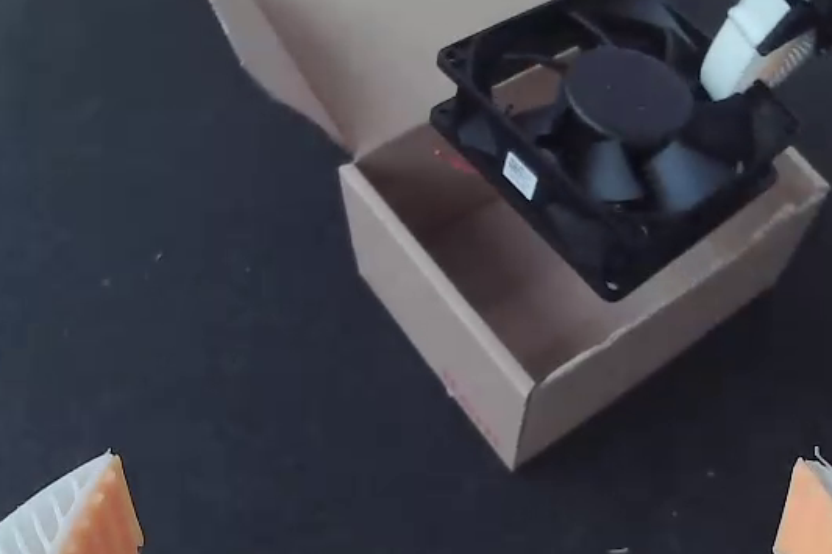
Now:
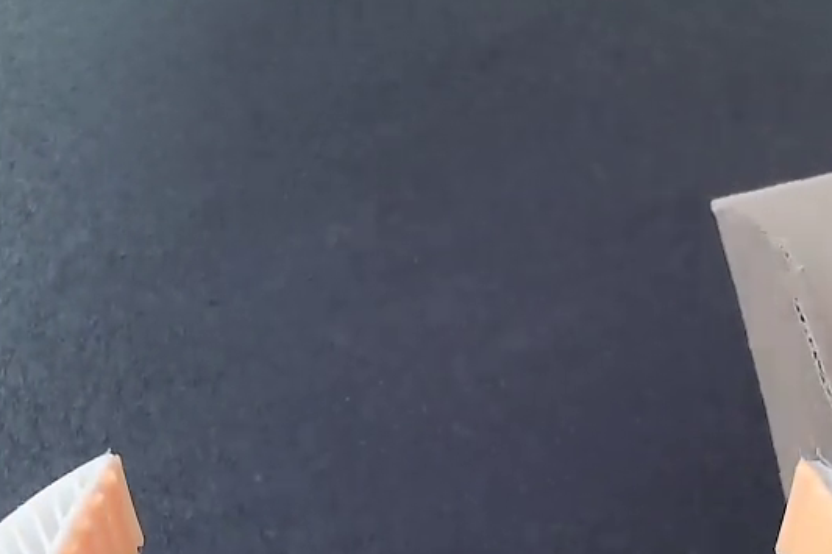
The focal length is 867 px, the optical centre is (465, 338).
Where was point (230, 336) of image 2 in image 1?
[39, 175]
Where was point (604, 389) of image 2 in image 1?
[253, 130]
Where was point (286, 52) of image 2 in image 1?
[53, 32]
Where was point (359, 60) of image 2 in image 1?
[96, 22]
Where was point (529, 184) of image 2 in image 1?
[198, 49]
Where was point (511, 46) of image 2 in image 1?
out of view
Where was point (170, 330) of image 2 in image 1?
[6, 184]
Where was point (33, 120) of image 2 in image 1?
out of view
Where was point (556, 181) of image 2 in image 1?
[214, 43]
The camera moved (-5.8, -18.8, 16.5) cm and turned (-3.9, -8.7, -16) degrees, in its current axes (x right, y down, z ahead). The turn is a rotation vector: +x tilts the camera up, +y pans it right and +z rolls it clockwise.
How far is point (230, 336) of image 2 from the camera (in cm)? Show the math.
Same point in image 1: (39, 175)
Lens distortion: too large to triangulate
Estimated depth: about 31.4 cm
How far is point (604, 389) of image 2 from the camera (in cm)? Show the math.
Same point in image 1: (253, 130)
Lens distortion: too large to triangulate
Estimated depth: about 30.6 cm
